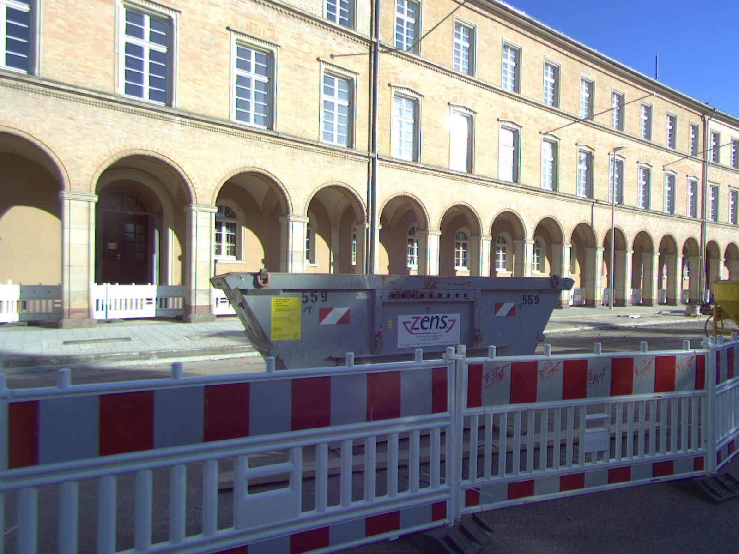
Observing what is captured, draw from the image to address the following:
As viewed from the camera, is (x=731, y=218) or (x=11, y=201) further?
(x=731, y=218)

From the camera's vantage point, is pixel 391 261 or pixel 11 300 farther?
pixel 391 261

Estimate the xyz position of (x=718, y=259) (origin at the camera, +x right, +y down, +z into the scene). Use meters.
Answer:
(26.67, -1.31, 32.89)

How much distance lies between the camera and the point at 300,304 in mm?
3963

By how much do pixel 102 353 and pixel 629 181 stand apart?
28663mm

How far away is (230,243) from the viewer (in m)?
18.2

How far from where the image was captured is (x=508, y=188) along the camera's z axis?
21.5m

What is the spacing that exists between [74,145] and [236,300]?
11.2m

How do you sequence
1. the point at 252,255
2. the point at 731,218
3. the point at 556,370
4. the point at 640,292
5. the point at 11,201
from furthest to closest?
1. the point at 731,218
2. the point at 640,292
3. the point at 252,255
4. the point at 11,201
5. the point at 556,370

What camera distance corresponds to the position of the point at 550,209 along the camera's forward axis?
2326cm

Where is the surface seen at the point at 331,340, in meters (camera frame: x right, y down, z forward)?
(-0.32, 0.54, 4.05)

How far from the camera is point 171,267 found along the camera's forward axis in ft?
54.8

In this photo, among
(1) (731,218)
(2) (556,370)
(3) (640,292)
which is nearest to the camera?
(2) (556,370)

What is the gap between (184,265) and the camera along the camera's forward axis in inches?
563

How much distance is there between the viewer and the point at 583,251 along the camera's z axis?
84.4 ft

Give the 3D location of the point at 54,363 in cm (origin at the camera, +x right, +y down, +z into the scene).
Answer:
(-567, 151, 865)

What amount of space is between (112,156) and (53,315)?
14.7 feet

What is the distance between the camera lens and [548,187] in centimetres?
2343

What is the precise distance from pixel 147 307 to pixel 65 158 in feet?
14.6

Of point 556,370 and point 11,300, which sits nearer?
point 556,370

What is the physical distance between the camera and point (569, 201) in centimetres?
2412

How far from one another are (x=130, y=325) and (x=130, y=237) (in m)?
8.80

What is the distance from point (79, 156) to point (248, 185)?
6.24 meters
